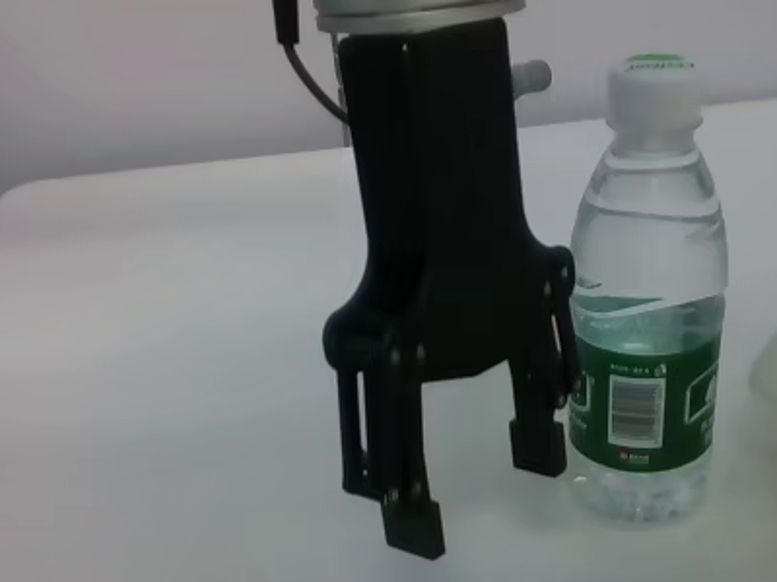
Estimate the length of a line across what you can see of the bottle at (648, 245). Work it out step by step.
Actual size ≈ 17.8 cm
Opposite edges: (646, 519), (650, 55)
Size in the image = sqrt((650 - 646)^2 + (519 - 55)^2) = 464 px
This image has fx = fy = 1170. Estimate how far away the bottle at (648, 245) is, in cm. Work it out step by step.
Distance = focal length * actual size / size in the image = 1170 * 17.8 / 464 = 44.9 cm
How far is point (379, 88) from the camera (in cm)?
33.9
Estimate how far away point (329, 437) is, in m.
0.543
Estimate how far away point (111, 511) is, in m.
0.501
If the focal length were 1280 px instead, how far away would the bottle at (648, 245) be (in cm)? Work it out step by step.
Distance = focal length * actual size / size in the image = 1280 * 17.8 / 464 = 49.1 cm
